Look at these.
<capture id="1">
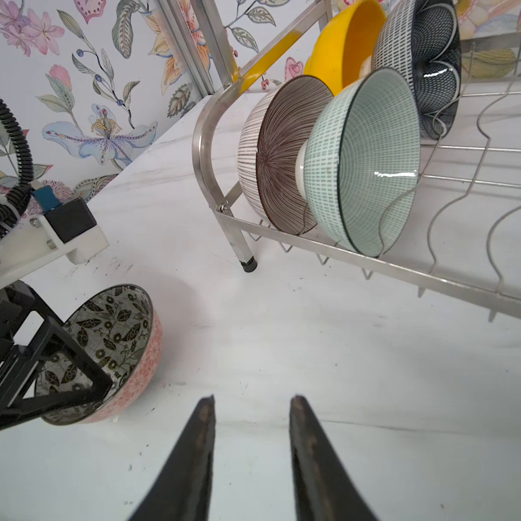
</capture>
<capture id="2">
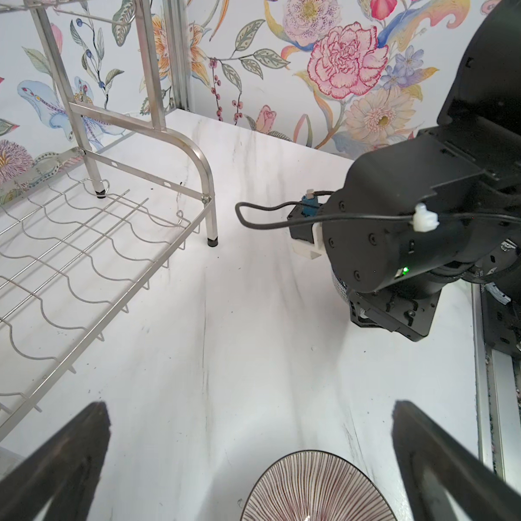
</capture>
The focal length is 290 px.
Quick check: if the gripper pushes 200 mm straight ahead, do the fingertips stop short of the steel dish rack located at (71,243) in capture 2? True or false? true
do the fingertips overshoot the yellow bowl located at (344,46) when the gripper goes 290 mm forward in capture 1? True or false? true
